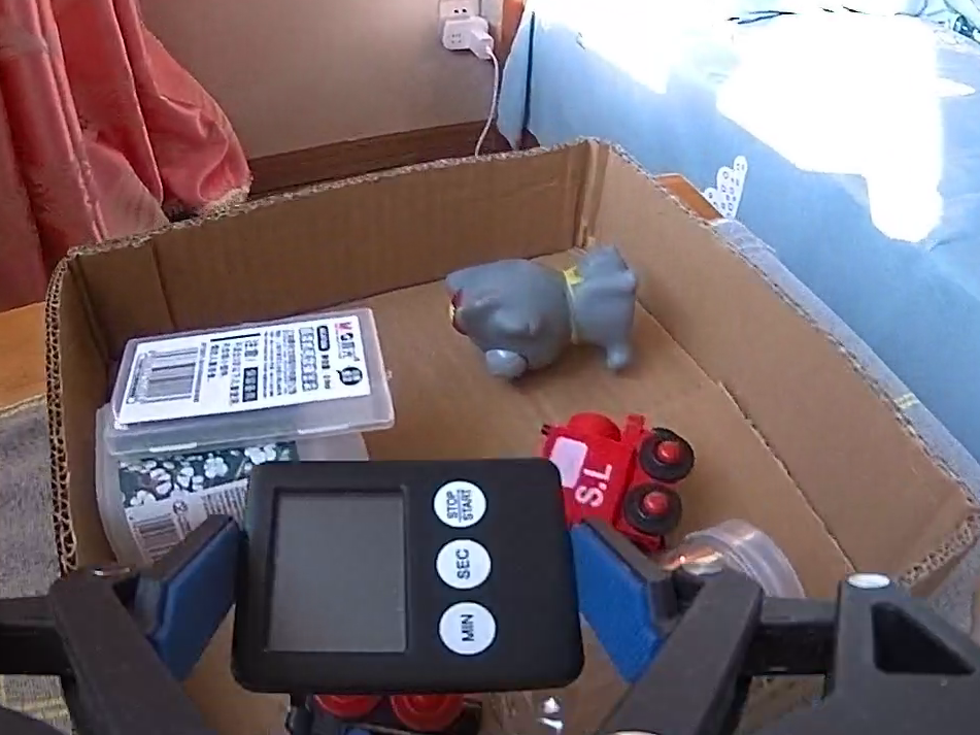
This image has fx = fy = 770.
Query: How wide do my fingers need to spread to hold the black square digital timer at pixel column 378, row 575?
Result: Edge to edge, the black square digital timer at pixel column 378, row 575 spans 63 mm.
